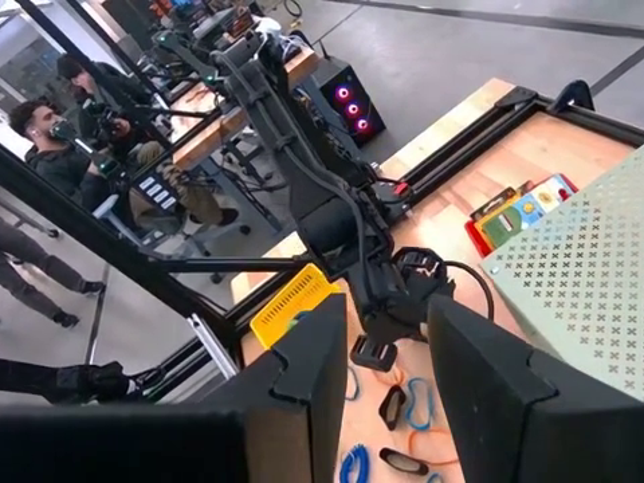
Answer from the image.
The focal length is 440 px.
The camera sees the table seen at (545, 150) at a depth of 0.70 m.
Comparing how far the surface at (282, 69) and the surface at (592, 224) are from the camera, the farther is the surface at (282, 69).
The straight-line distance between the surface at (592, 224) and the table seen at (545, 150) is 0.34 m.
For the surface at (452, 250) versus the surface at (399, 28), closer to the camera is the surface at (452, 250).
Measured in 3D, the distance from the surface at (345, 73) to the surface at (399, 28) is 1.53 m.
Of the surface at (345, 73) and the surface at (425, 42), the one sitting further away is the surface at (425, 42).
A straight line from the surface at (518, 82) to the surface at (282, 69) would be 2.20 m long.
